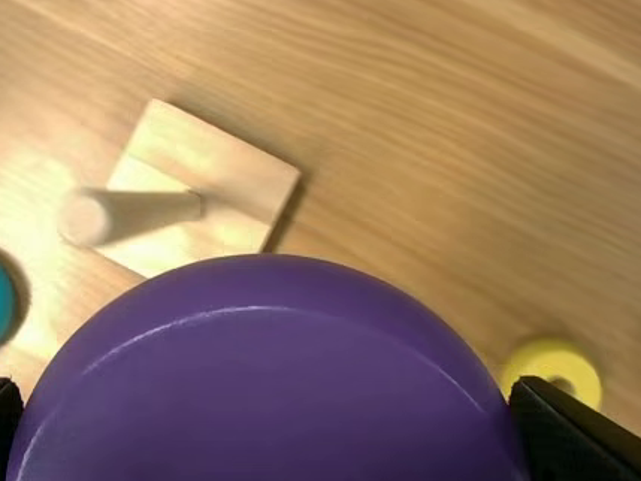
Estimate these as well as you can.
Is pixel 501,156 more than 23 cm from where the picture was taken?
Yes
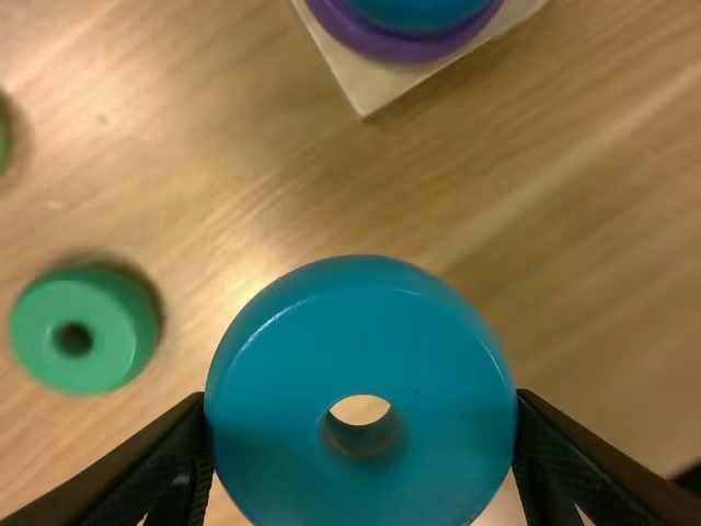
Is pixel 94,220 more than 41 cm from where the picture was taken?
No
